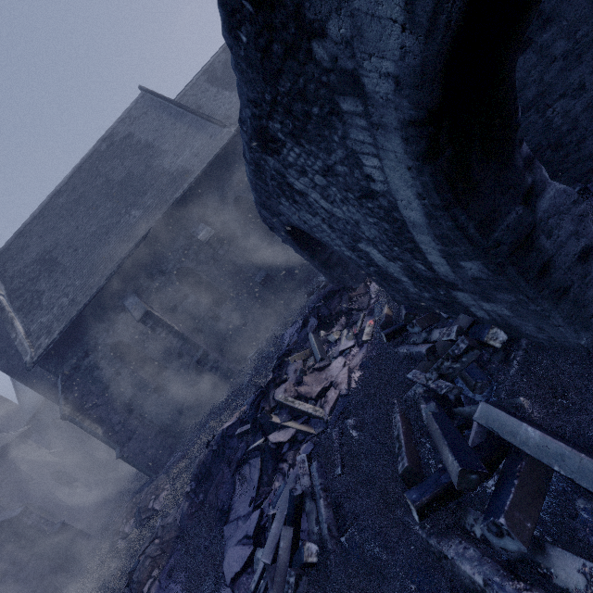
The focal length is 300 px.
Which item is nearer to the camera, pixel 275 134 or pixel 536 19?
pixel 275 134

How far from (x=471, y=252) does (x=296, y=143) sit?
2005 millimetres

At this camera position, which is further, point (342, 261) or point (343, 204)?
point (342, 261)

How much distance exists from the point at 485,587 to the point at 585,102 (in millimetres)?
5747

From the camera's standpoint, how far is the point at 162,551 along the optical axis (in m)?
6.89

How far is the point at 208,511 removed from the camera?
6.94 m

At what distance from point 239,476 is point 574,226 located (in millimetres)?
7065

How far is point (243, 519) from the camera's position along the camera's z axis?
571cm

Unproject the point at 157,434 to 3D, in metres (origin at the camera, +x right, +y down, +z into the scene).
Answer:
(-6.37, 6.33, 13.64)

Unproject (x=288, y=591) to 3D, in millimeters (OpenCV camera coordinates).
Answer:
(-91, 3394, 3410)

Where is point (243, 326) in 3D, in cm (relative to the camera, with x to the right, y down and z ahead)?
(-259, 146, 1441)

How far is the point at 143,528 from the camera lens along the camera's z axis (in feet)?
29.6

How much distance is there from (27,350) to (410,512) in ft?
51.3

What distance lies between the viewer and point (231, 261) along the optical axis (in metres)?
13.1

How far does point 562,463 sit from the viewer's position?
2.29 metres

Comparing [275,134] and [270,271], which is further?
[270,271]

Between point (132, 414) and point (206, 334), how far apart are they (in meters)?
4.81

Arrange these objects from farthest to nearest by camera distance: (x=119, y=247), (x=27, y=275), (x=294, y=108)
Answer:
(x=27, y=275)
(x=119, y=247)
(x=294, y=108)

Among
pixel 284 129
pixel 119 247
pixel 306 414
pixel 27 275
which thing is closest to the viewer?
pixel 284 129

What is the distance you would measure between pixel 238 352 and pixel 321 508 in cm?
1084

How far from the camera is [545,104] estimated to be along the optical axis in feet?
13.6

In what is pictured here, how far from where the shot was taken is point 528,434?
8.34 feet

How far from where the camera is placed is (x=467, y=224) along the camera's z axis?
236 centimetres
